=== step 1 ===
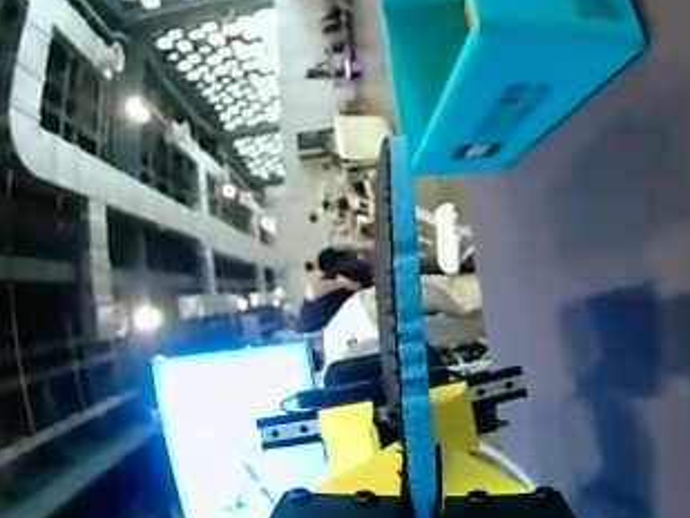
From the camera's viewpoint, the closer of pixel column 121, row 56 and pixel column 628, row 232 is pixel column 628, row 232.
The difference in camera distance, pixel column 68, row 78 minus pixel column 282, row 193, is -2.11 meters.
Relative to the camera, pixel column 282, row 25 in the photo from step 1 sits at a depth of 7.08 meters.
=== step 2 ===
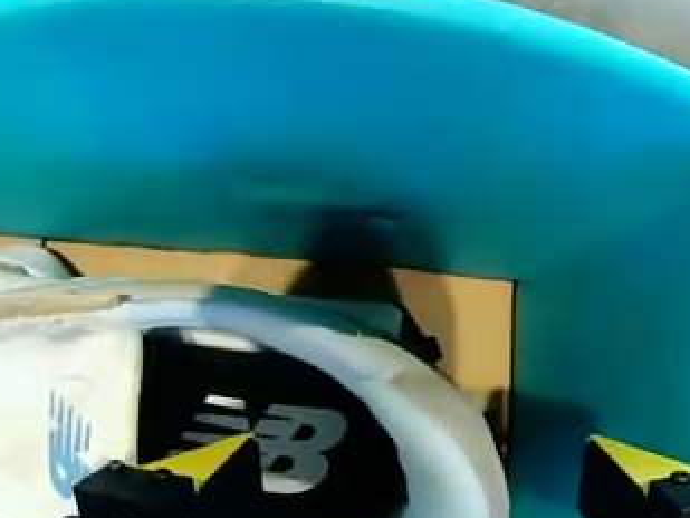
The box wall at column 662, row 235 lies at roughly 0.10 meters from the camera.
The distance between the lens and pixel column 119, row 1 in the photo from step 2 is 0.06 meters.
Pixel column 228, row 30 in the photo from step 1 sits 7.29 meters from the camera.
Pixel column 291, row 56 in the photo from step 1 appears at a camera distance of 7.33 meters.
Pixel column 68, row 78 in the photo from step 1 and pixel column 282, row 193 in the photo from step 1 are 4.19 meters apart.
